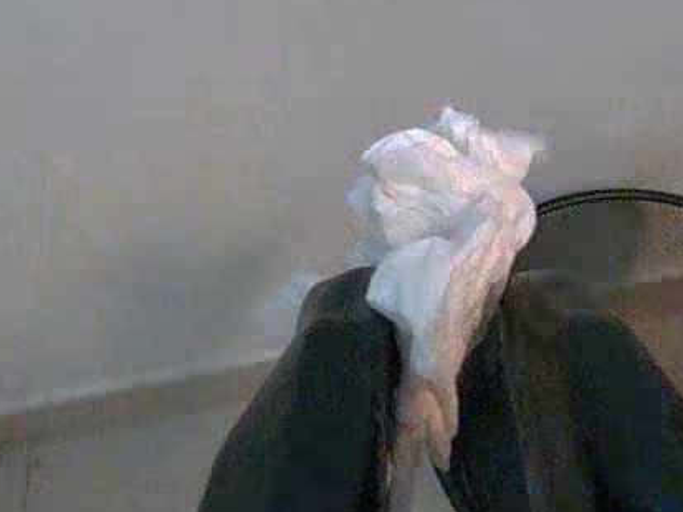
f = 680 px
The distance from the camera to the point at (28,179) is 361 millimeters.
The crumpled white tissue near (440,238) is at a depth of 88 millimeters.
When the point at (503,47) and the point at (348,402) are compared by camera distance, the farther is the point at (503,47).
